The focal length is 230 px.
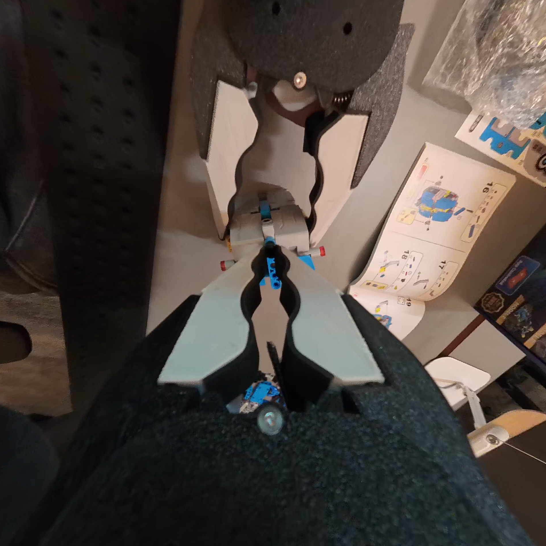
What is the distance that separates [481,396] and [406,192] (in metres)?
2.38

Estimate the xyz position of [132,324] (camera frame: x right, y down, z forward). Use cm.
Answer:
(-19.1, 7.0, 31.5)

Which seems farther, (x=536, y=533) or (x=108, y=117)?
(x=536, y=533)

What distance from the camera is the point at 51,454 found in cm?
22.0

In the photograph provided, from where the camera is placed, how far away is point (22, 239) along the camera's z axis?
0.931 feet

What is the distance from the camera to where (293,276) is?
0.10 m

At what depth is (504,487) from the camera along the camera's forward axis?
0.980ft

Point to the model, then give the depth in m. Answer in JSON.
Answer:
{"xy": [267, 224], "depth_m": 0.165}

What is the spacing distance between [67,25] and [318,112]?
192mm

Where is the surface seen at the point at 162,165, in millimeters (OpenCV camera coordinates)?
(-109, -106, 229)

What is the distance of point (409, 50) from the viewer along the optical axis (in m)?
0.20

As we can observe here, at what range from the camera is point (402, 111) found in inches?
8.88

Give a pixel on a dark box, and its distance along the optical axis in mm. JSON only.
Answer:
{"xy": [518, 310], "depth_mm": 305}

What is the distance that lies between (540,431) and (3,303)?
1858 mm

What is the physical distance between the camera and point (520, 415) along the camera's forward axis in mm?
304

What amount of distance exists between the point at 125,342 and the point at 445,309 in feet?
1.60

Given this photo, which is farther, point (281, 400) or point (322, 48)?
point (281, 400)

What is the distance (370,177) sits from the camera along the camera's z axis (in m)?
0.26

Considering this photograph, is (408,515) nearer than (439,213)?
Yes
